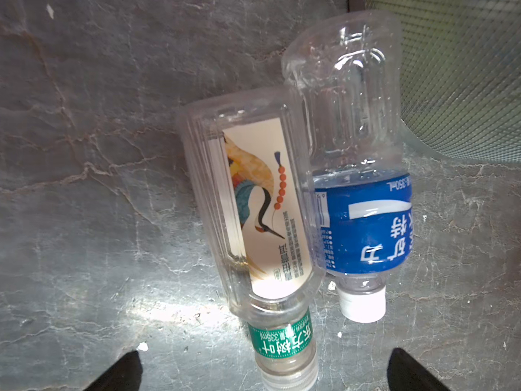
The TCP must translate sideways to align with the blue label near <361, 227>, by 0.052 metres to the right.
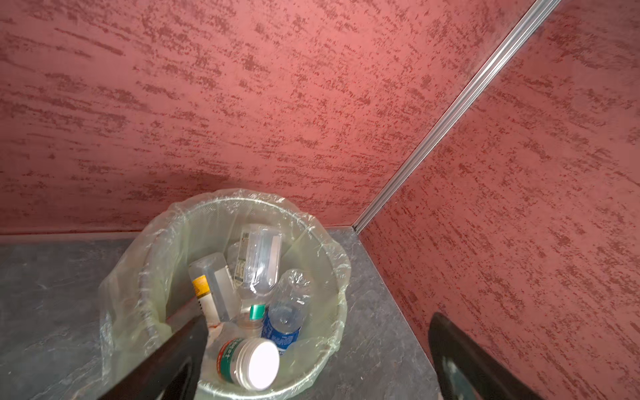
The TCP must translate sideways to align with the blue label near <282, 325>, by 0.054 metres to the left.
